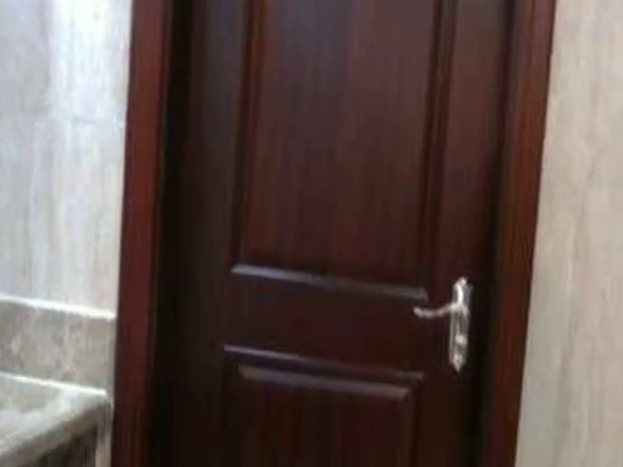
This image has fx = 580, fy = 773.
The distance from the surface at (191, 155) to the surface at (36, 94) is 30.2 cm.
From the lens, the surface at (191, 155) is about 126.0 cm away.
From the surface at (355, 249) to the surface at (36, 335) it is 64.5 cm.
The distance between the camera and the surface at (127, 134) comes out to 116.3 cm.
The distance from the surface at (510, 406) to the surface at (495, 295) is 16.4 cm.
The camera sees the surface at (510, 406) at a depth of 104.5 cm.
